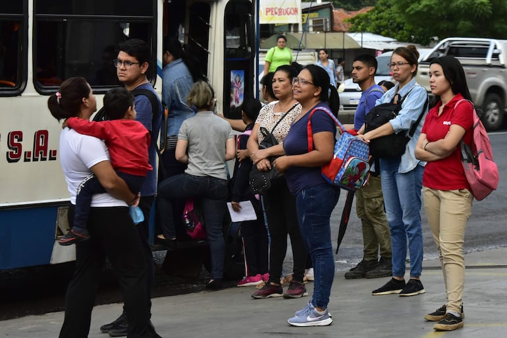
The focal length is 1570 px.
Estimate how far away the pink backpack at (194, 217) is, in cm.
1360.1
